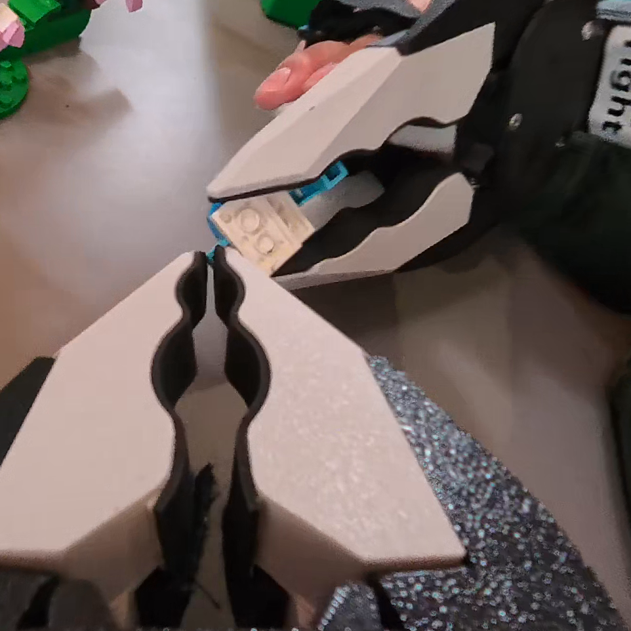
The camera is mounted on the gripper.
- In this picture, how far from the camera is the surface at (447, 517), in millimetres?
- Looks like 74 millimetres.
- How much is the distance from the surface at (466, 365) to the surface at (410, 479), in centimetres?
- Looks like 20.1 centimetres.
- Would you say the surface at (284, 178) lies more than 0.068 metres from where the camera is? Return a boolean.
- true
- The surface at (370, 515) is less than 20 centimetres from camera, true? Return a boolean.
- true
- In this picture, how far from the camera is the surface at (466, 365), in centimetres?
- Looks like 27.1 centimetres.
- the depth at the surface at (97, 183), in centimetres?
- Maybe 20.4 centimetres.
